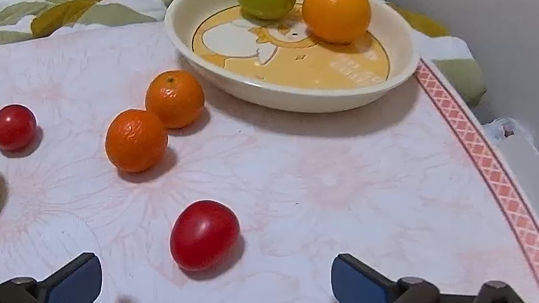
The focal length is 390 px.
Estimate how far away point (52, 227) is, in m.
0.202
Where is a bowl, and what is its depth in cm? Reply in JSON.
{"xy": [391, 86], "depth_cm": 22.9}
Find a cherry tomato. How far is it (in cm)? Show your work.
Position in the image: (205, 235)
Edges: (183, 271), (224, 204)
Apparent size = √((224 - 183)² + (271 - 204)²) = 79 px
True size ≈ 3.7 cm
Depth = focal length · true size / apparent size = 390 · 3.7 / 79 = 18.3 cm
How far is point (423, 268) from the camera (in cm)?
18.2
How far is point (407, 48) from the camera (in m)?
0.273
